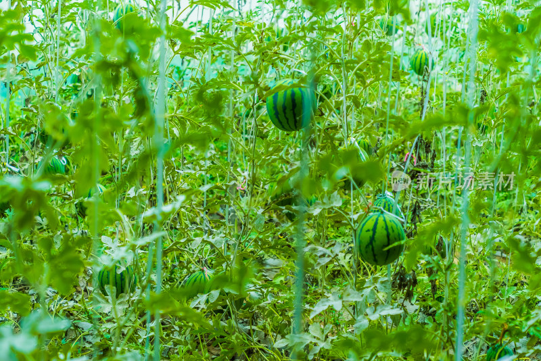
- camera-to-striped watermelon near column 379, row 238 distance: 2.83 meters
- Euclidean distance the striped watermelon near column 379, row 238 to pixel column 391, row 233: 0.05 meters
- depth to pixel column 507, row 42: 2.52 meters
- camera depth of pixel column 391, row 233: 2.84 meters
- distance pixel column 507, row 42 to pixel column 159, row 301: 1.39 meters
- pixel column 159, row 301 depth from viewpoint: 2.35 meters
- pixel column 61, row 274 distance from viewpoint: 2.35 meters
